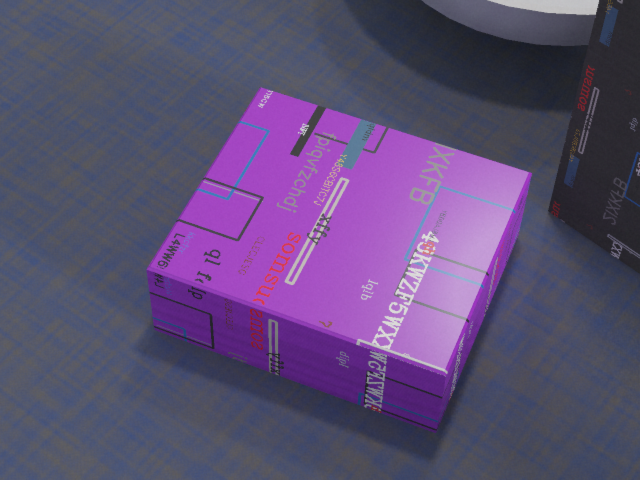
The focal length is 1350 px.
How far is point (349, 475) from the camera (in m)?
0.356
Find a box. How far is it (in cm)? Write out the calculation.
Pixel: (340, 256)
Edge pixels: (192, 196), (488, 304)
Size in pixels = sqrt((488 - 192)^2 + (304 - 196)^2) = 315 px
Real size: about 8.8 cm
Distance from the camera = focal length * real size / size in pixels = 1350 * 8.8 / 315 = 37.7 cm
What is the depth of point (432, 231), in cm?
36.8
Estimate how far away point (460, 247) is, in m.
0.365
